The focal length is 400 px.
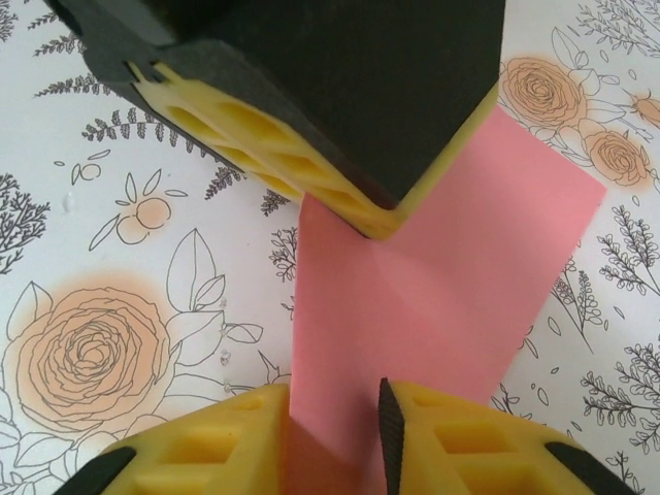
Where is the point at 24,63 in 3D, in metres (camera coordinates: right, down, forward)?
(-0.106, -0.063, 0.137)

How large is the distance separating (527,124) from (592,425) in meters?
0.114

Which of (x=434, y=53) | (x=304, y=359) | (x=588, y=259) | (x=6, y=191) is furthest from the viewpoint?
(x=588, y=259)

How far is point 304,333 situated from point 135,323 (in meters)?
0.051

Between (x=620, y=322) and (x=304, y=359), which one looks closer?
(x=304, y=359)

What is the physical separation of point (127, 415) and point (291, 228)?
0.069m

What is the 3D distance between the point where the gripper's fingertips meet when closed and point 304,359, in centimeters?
1.2

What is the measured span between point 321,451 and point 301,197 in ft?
0.190

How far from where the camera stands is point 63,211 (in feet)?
0.394

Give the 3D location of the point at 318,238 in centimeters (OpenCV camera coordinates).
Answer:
(-0.4, -0.2, 9.7)

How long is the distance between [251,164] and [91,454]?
0.083 m

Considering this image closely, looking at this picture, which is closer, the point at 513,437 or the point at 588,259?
the point at 513,437

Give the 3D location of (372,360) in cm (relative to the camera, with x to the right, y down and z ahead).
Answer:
(1.1, 3.0, 10.7)

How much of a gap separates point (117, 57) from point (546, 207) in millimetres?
142

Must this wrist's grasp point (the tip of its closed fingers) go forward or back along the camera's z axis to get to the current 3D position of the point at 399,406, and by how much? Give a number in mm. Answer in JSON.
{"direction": "back", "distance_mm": 18}

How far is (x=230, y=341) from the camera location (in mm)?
115

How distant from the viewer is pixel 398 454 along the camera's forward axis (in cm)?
7.6

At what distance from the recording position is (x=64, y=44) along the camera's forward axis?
0.466ft

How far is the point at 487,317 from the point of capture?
126 mm

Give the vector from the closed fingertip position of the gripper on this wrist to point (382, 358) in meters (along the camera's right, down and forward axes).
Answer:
(0.012, -0.006, 0.016)

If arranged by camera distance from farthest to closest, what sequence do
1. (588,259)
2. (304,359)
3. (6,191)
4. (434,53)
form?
(588,259)
(6,191)
(304,359)
(434,53)

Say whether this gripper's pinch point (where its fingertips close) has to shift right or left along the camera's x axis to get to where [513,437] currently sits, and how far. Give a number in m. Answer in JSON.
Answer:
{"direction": "right", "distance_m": 0.028}

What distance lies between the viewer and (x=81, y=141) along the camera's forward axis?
0.130 m

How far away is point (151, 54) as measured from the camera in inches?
1.81

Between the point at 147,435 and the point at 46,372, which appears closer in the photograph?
the point at 147,435

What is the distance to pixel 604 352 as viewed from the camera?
13.3 cm

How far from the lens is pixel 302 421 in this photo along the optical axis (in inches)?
3.51
